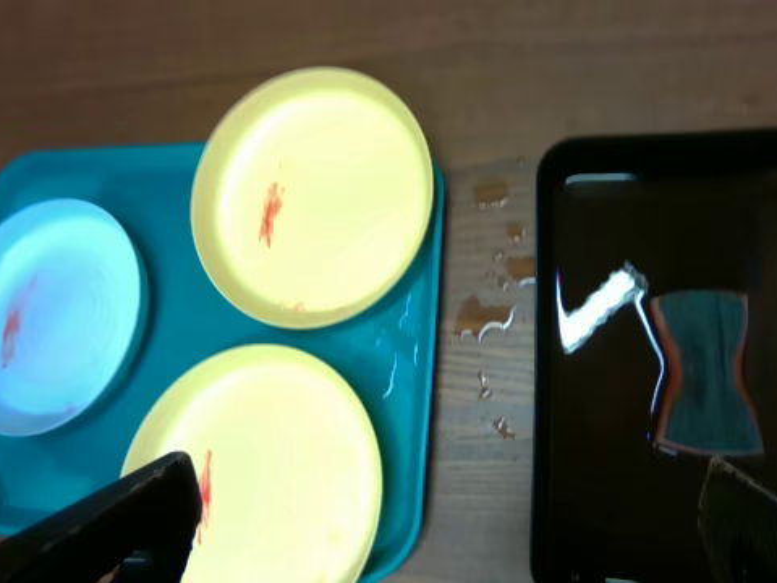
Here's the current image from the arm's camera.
Does the back yellow-green plate at (263, 412) appear on the left or right relative to the tool tip?
[a] left
[b] right
a
How far is the top plate at (313, 187) from my fingertips?
[a] 3.2 in
[b] 6.4 in
[c] 13.0 in
c
